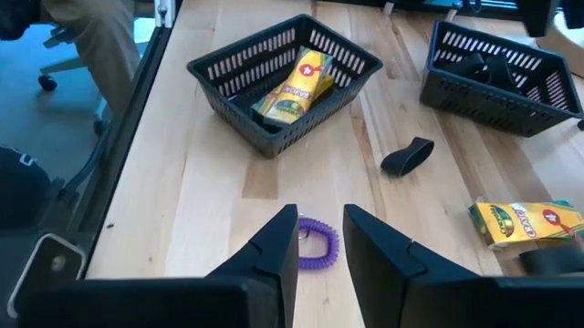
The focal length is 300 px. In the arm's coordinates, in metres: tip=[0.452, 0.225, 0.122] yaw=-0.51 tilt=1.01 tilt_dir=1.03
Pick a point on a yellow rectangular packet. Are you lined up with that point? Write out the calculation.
Yellow rectangular packet: pixel (294, 87)
Spot straight below the gripper: (304, 297)
Gap right in the image ≈ -0.011 m
Gap up in the image ≈ 0.176 m
Image right, in the arm's axes = (cos(yaw), sin(yaw)) = (cos(-0.51), sin(-0.51)) = (0.873, -0.488)
Image up, in the arm's axes = (-sin(yaw), cos(yaw)) = (0.488, 0.873)
Move = gap right × image right + gap up × image up = -0.011 × (0.873, -0.488) + 0.176 × (0.488, 0.873) = (0.076, 0.159) m
Goal = tip + move = (0.452, 0.225) + (0.076, 0.159) = (0.528, 0.384) m
Length of the move = √(0.076² + 0.159²) = 0.176 m
Lined up (within 0.02 m)? 0.176 ≥ 0.02, so no
